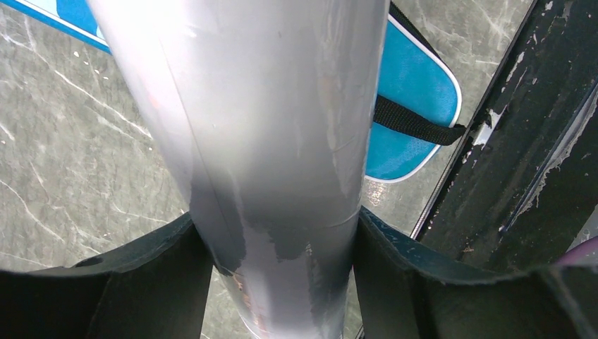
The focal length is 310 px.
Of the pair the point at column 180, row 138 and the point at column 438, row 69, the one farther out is the point at column 438, row 69.
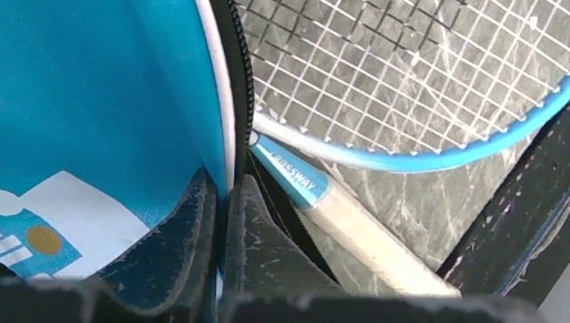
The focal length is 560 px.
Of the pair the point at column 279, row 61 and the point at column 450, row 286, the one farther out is the point at column 450, row 286.
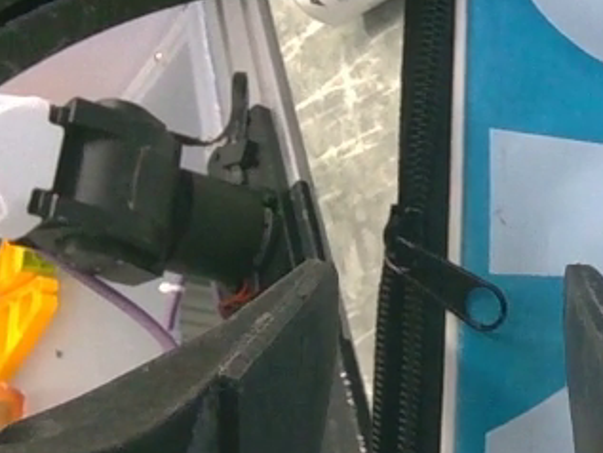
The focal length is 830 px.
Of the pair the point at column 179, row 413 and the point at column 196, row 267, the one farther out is the point at column 196, row 267.
